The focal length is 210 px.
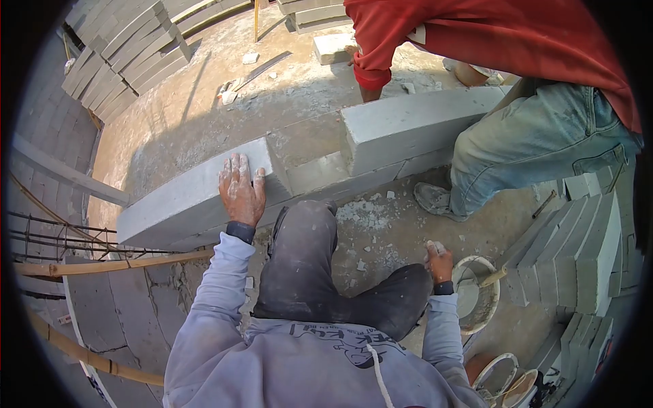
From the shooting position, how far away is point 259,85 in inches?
36.48

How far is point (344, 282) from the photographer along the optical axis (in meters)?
0.75

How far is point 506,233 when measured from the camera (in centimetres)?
72.6

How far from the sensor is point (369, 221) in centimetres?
79.7

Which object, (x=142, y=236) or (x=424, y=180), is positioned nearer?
(x=142, y=236)

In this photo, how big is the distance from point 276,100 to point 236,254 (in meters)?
0.82

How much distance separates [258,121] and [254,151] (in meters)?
0.57

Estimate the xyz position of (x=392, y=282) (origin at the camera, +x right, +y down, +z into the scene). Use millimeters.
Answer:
(174, 217, 530)

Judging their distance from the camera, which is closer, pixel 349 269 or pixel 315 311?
pixel 315 311

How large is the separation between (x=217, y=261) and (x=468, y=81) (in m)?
1.34

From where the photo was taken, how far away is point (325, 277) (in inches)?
16.43

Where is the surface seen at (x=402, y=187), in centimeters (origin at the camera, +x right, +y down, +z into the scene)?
(29.4, -6.5, 80.9)

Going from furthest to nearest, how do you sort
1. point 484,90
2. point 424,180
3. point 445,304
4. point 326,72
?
point 326,72
point 424,180
point 484,90
point 445,304

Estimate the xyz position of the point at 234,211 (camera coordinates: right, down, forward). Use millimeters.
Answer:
(-186, 16, 383)

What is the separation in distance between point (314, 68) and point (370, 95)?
1.802 ft

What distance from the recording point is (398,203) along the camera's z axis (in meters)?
0.81

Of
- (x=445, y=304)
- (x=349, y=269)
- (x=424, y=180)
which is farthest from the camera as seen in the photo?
(x=424, y=180)

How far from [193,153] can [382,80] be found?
90.4cm

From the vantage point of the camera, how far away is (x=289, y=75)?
93.6 cm

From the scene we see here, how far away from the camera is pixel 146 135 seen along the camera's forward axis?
0.89 m

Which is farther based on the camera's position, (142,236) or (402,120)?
(142,236)

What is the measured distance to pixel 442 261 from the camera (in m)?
0.43

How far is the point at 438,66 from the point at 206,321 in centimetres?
146.0
